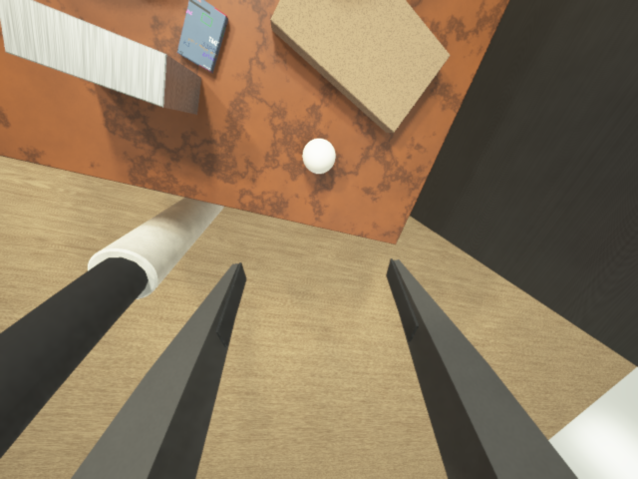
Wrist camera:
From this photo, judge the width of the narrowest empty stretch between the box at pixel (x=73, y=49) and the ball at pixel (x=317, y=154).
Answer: 134 millimeters
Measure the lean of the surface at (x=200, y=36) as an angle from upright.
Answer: 90 deg
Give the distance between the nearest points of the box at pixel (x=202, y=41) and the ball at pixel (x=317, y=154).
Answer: 130 millimeters
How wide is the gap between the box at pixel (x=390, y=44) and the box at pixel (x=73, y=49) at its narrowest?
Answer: 96 millimeters
